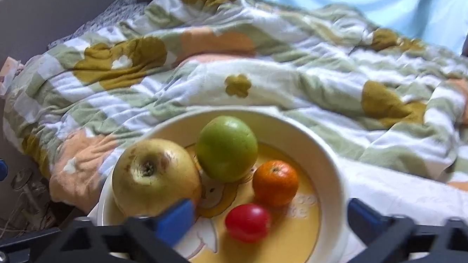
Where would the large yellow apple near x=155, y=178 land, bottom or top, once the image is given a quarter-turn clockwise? top
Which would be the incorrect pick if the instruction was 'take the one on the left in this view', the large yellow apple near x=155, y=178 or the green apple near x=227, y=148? the green apple
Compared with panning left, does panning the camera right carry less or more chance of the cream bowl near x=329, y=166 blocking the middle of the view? more
